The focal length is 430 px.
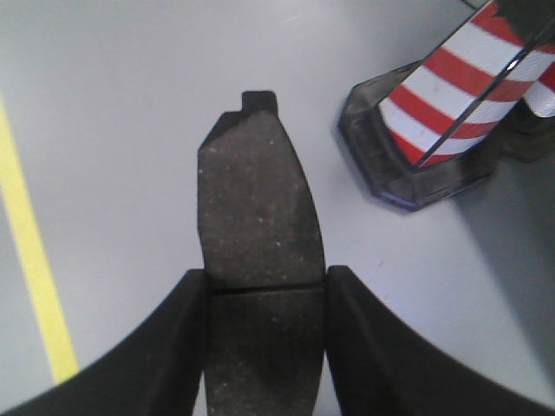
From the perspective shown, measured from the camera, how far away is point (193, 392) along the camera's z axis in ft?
0.327

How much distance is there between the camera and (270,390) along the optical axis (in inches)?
4.88

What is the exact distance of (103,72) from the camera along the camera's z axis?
117.5 cm

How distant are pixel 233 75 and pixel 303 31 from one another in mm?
255

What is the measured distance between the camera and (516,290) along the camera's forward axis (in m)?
1.092

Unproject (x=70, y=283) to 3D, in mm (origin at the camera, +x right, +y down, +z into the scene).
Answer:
(-465, 216, 1013)

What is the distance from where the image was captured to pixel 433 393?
0.209 feet

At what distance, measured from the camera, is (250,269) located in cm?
12.4

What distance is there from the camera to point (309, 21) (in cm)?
127.4

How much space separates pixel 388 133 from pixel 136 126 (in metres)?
0.653

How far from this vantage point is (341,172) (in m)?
1.147

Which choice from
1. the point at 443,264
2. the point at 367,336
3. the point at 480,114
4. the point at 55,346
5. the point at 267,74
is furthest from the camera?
the point at 267,74

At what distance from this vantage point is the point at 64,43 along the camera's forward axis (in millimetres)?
1192

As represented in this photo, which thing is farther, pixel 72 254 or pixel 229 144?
pixel 72 254

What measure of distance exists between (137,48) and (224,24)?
255 mm

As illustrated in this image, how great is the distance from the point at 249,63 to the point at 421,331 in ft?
2.742

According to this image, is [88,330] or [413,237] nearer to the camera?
[88,330]

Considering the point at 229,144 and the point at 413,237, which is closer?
the point at 229,144

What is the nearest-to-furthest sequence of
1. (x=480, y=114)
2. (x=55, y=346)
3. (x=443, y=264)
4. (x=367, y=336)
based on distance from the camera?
1. (x=367, y=336)
2. (x=480, y=114)
3. (x=55, y=346)
4. (x=443, y=264)

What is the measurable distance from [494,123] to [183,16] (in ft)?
2.862

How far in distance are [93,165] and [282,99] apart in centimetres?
51.5

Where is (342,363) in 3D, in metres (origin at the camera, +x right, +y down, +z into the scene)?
(0.017, 0.040, 0.101)

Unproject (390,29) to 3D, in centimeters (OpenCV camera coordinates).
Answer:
(36.2, -48.6, 128.9)
